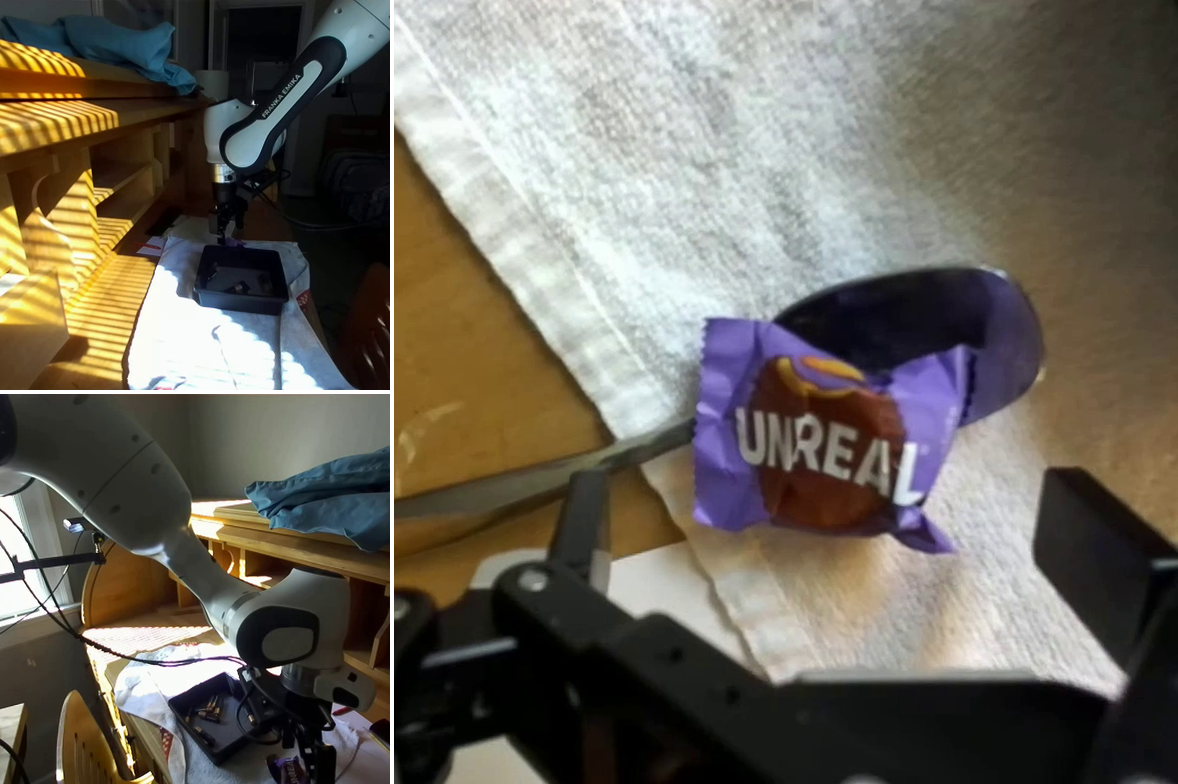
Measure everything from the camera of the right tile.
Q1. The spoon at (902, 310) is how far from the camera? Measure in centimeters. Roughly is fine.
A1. about 16cm

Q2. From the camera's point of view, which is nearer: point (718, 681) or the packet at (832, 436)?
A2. point (718, 681)

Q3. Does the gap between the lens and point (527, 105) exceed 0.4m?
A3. no

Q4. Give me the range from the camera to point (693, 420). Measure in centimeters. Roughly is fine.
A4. about 19cm

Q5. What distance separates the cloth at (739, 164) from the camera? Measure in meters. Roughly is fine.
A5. about 0.17m

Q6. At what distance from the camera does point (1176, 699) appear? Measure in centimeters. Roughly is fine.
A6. about 9cm

